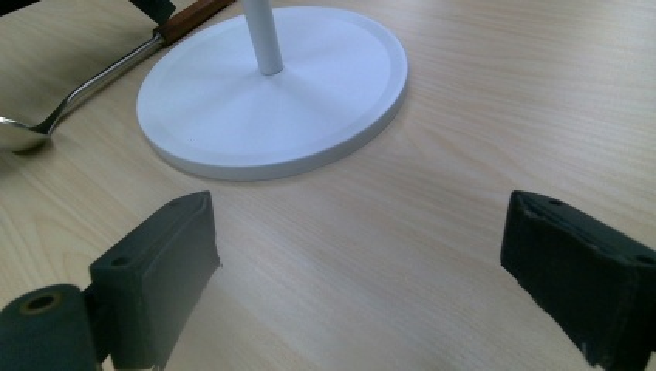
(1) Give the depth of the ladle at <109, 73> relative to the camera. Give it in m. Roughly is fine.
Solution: 0.29 m
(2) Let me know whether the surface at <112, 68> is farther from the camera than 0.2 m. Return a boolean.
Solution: true
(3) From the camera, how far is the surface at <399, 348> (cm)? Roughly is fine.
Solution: 14 cm
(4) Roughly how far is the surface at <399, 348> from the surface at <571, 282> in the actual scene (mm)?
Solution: 82 mm
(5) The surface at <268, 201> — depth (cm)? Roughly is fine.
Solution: 19 cm
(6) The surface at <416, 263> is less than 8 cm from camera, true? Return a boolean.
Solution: false
